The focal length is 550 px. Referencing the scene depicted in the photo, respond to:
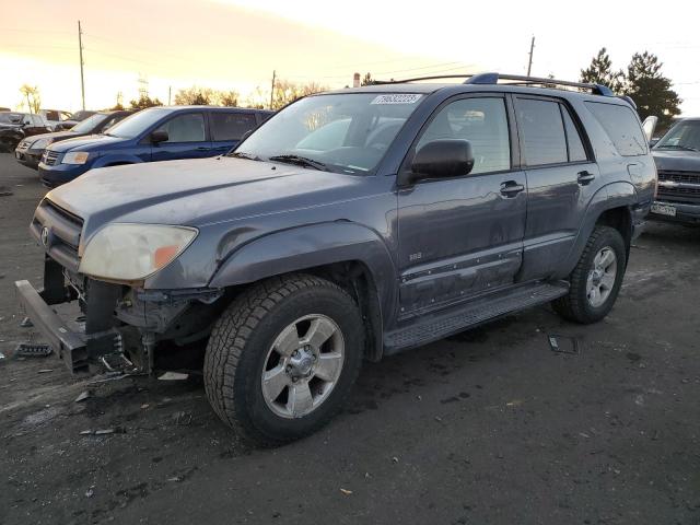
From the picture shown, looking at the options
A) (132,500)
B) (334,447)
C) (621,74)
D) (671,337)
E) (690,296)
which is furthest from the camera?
(621,74)

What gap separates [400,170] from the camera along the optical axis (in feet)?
10.2

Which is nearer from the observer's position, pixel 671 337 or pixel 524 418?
pixel 524 418

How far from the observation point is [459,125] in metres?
3.55

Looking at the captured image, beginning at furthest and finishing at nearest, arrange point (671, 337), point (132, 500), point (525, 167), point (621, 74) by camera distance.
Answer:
point (621, 74) > point (671, 337) > point (525, 167) > point (132, 500)

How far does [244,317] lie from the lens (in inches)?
101

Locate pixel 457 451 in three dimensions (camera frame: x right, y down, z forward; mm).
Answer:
(568, 995, 2885)

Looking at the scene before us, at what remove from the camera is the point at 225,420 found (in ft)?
8.68

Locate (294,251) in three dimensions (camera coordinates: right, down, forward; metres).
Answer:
(-0.26, -0.06, 2.62)

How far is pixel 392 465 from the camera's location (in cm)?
274

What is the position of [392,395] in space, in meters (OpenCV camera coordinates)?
(0.27, 0.84, 3.46)

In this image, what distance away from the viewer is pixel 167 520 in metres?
2.32

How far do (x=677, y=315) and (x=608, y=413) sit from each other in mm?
2455

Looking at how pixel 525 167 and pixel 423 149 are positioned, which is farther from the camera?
pixel 525 167

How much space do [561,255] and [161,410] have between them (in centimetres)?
312

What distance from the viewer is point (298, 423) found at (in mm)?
2848

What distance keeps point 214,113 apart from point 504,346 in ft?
22.3

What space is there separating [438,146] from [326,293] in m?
1.02

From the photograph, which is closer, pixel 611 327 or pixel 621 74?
pixel 611 327

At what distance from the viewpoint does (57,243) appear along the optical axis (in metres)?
2.99

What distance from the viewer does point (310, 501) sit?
2.46m

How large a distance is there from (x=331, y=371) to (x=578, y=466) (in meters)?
1.35

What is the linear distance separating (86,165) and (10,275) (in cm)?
329
